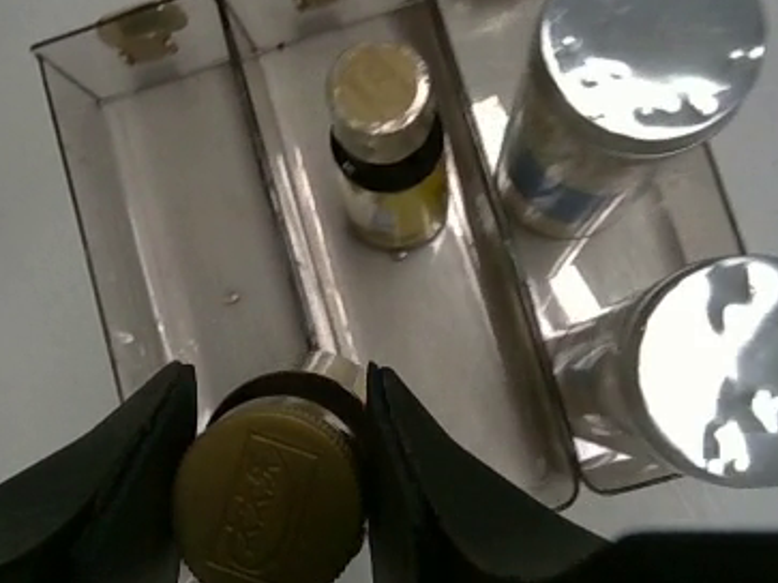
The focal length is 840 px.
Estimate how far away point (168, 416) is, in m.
0.118
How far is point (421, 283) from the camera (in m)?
0.370
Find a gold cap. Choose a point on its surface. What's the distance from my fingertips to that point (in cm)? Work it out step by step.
Where the fingertips would meet: pixel (282, 385), depth ≈ 14.9 cm
Gold cap: pixel (266, 483), depth ≈ 11.1 cm
Forward = object depth - fingertip depth = 11.1 - 14.9 = -3.8 cm
Right of the fingertips ≈ 0.0 cm
Down from the fingertips ≈ 0.9 cm
Straight-line distance = √(forward² + right² + down²) = √((-3.8)² + 0.0² + 0.9²) = 3.9 cm
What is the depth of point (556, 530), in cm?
7.9
